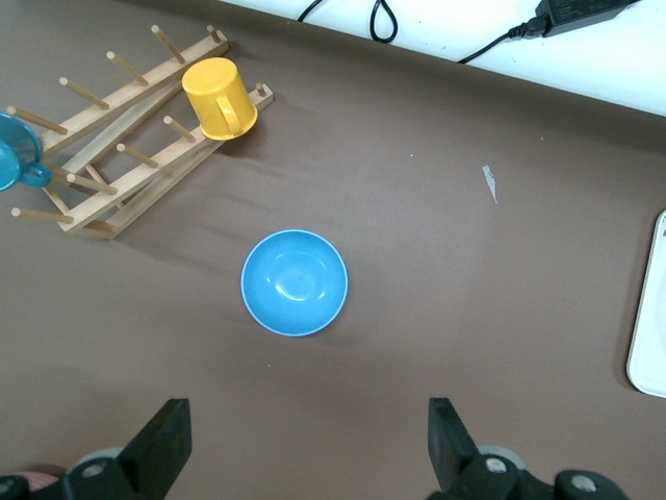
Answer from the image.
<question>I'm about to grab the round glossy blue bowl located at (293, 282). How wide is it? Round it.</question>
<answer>14 cm</answer>
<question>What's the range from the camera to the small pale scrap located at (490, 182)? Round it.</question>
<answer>56 cm</answer>
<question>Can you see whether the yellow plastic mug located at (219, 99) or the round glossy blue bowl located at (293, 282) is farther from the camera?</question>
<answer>The round glossy blue bowl</answer>
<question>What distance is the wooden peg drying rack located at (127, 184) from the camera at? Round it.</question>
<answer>49 cm</answer>
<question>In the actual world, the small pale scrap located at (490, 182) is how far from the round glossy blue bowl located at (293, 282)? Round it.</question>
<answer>31 cm</answer>
